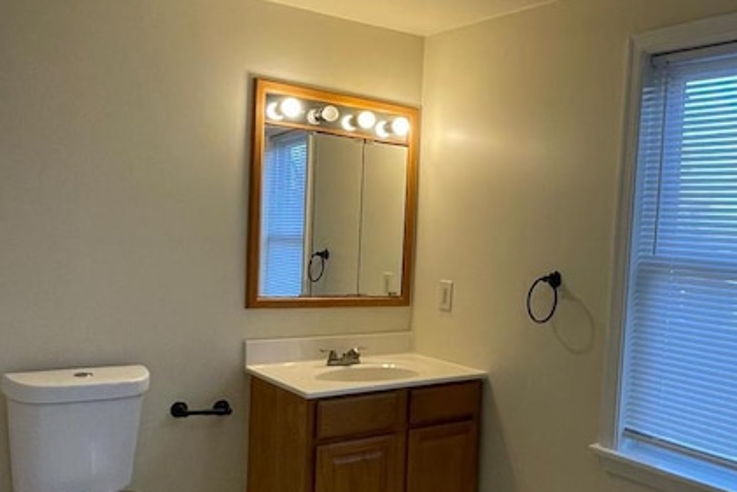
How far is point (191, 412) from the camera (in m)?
2.852
